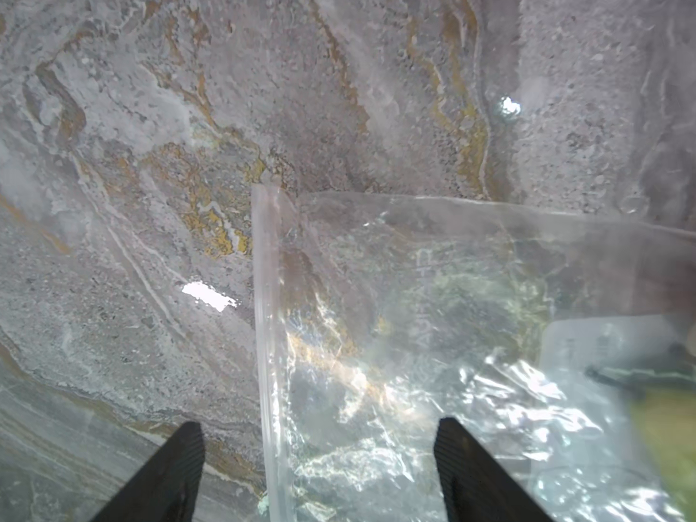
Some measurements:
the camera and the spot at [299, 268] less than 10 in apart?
yes
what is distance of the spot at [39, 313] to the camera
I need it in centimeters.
13.5 cm
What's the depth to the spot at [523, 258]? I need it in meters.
0.151 m
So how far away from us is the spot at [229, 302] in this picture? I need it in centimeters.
14.2 cm
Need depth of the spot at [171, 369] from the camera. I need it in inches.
5.8 in
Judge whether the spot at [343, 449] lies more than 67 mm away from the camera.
yes
